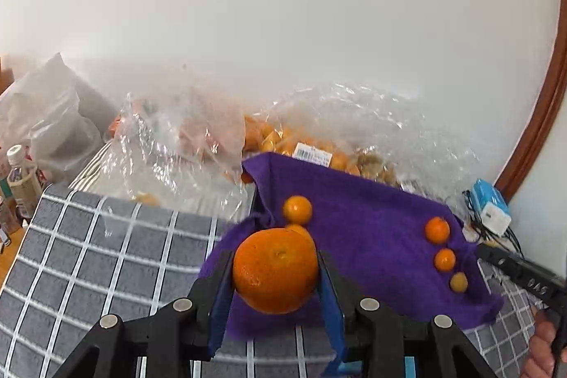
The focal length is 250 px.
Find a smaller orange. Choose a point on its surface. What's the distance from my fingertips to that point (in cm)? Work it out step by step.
Where the fingertips would meet: pixel (275, 258), depth ≈ 13.1 cm
Smaller orange: pixel (298, 210), depth ≈ 27.8 cm
Ahead = object depth − fingertip depth = 27.8 − 13.1 = 14.7 cm
Right of the fingertips ≈ 2.6 cm
Down from the fingertips ≈ -1.5 cm
Straight-line distance = √(ahead² + right² + down²) = √(14.7² + 2.6² + (-1.5)²) = 15.0 cm
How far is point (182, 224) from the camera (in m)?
0.246
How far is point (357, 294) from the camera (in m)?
0.082
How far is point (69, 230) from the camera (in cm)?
19.1
